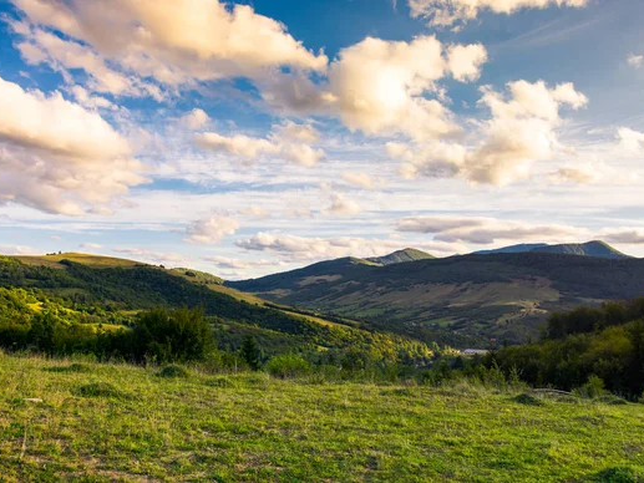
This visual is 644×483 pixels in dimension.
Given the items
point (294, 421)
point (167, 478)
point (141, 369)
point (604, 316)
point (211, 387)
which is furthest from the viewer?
point (604, 316)

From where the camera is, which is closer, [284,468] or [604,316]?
[284,468]

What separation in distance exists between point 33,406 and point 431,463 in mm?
11296

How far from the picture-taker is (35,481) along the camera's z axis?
7.34 meters

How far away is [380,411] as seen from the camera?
15535 mm

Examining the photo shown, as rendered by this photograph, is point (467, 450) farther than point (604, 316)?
No

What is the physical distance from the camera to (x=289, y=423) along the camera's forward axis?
12.7m

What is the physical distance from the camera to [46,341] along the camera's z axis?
46609 mm

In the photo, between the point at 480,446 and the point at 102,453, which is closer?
the point at 102,453

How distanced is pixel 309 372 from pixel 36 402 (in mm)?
16950

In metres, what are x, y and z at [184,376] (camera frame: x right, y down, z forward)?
(-6.60, 6.52, 19.65)

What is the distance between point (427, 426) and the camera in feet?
45.0

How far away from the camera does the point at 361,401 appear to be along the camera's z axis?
17.3 m

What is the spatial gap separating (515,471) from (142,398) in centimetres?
1164

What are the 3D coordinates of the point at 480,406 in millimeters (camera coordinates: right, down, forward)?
(6829, 7150, 17864)

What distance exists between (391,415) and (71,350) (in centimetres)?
4310

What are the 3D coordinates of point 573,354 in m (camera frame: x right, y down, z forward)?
(28.70, 12.91, 47.36)

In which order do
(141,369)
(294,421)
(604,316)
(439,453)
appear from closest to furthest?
(439,453), (294,421), (141,369), (604,316)

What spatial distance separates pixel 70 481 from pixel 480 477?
8427 mm

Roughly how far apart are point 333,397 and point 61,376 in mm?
11345

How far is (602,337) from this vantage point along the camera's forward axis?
172 feet

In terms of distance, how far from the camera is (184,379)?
1929 centimetres

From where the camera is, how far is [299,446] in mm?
10495
